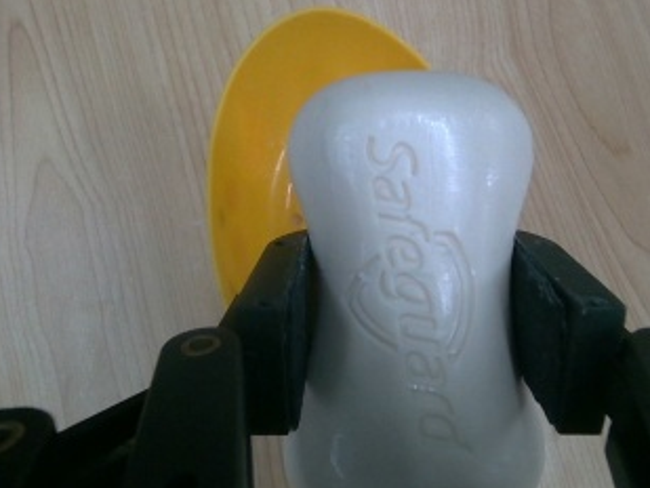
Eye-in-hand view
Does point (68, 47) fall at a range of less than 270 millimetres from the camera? Yes
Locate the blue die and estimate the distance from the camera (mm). I can't answer that: there isn't a blue die in the photo.
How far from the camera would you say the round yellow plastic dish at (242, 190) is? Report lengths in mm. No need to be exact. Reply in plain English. I'd estimate 136 millimetres.
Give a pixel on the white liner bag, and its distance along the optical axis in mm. There isn't a white liner bag in this view.
